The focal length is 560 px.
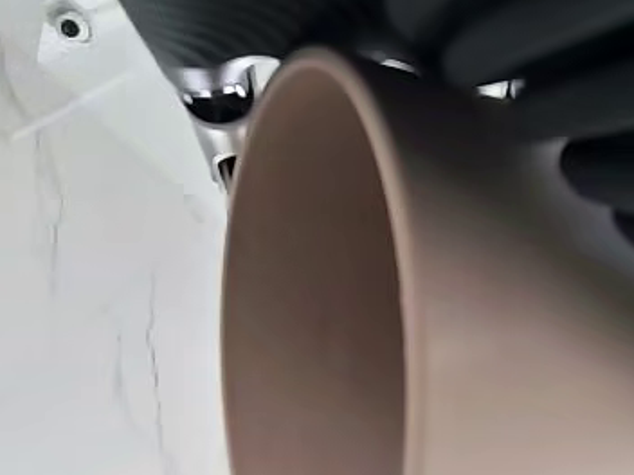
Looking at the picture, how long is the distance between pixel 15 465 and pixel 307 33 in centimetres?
79.1

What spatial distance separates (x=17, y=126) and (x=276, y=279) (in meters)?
0.958

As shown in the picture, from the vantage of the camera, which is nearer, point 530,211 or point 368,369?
point 530,211

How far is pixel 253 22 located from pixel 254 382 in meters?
0.079

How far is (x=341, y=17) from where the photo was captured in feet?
0.269

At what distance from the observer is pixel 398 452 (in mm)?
124

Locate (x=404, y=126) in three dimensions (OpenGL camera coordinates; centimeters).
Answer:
(1.1, 1.4, -7.1)

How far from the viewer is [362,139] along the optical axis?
109 mm

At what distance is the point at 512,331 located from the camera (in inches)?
2.51

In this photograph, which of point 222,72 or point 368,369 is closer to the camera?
point 222,72

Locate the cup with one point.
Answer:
(451, 425)

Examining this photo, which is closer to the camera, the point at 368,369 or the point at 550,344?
the point at 550,344

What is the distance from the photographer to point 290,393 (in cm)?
13.2

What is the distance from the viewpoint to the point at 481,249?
6.5 cm

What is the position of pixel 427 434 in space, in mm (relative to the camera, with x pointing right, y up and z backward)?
(12, -22, -59)

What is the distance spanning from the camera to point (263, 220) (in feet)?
0.409

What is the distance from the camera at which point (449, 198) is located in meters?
0.067
